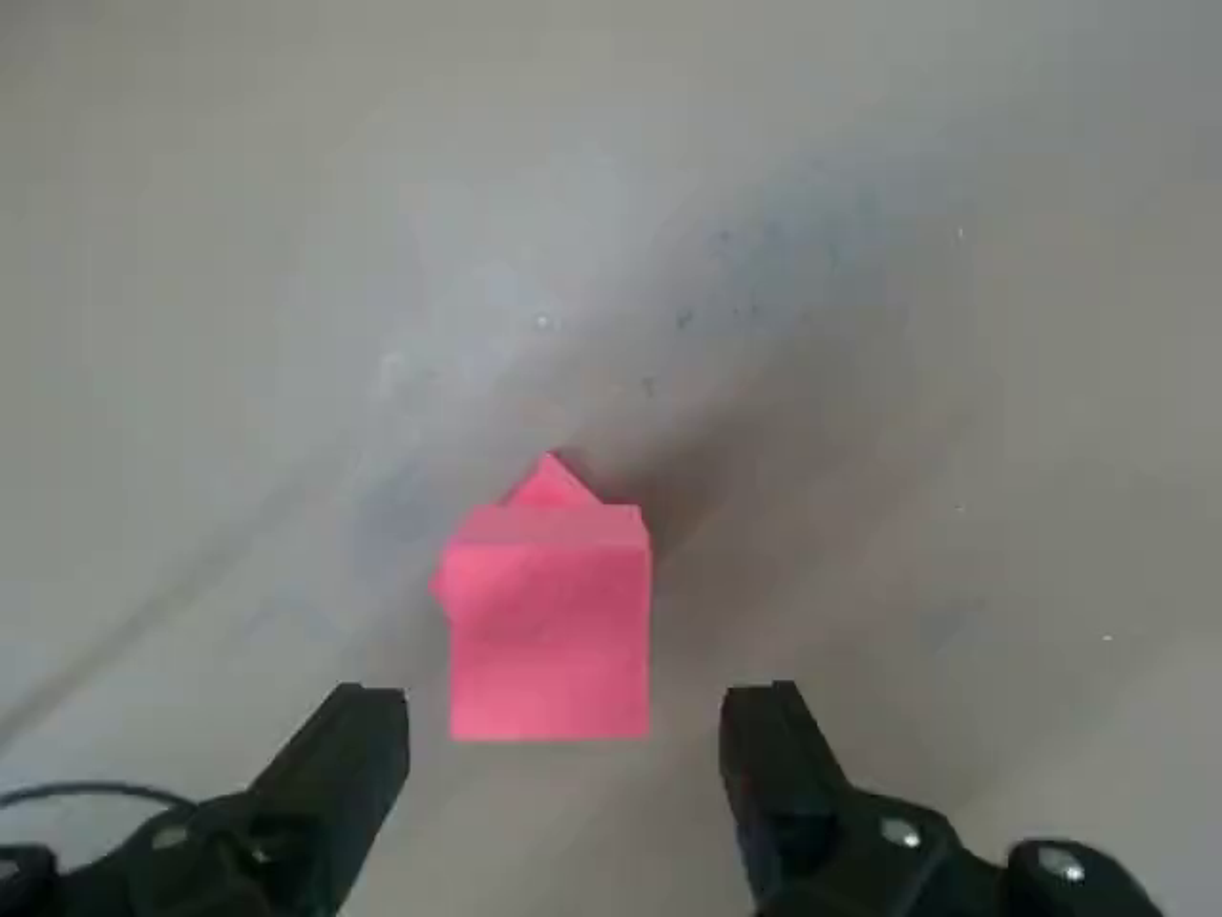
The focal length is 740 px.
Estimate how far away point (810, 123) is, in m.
0.314
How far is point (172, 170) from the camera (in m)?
0.303
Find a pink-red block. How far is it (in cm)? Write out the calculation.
Pixel: (541, 583)
Edges: (438, 597), (648, 597)
Apparent size = 648 - 438 = 210 px
Actual size ~ 6.1 cm
Depth = focal length * actual size / apparent size = 740 * 6.1 / 210 = 21.5 cm
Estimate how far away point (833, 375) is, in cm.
33.0
